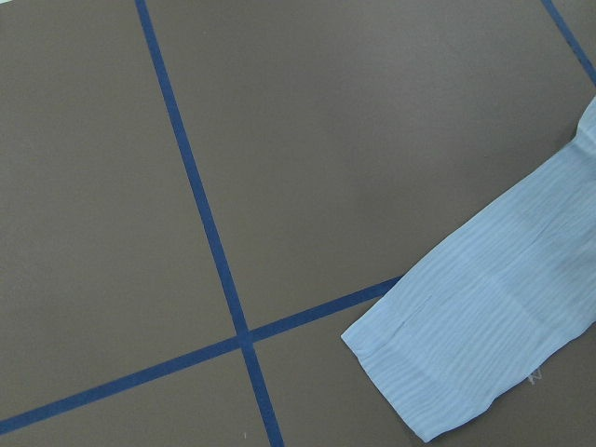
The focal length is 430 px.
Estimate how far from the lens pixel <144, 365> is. 34.3 centimeters
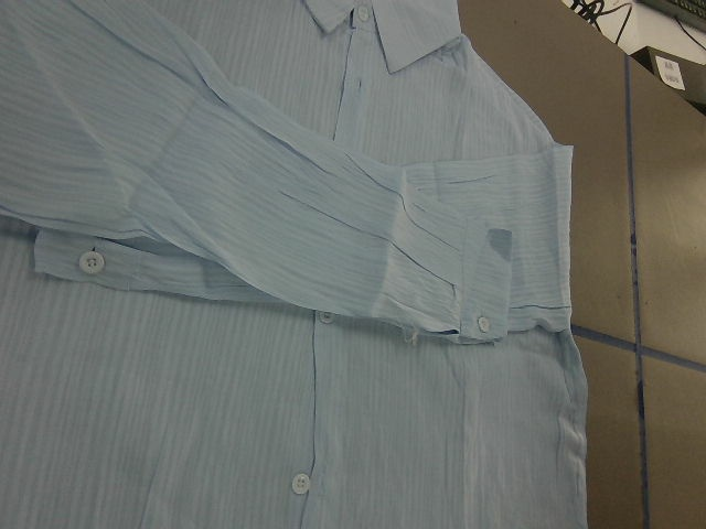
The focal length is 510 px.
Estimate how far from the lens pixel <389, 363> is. 38.2 centimeters
